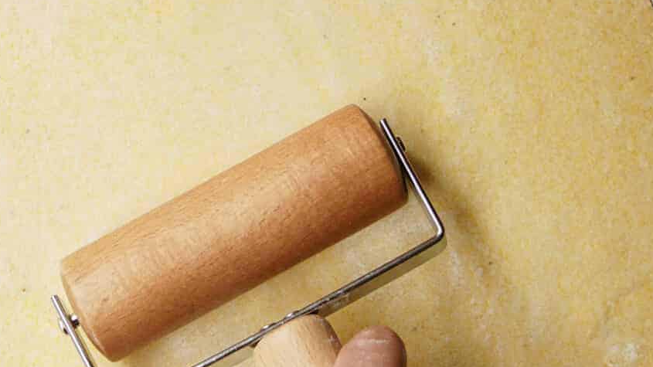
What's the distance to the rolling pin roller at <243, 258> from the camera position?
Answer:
516 millimeters
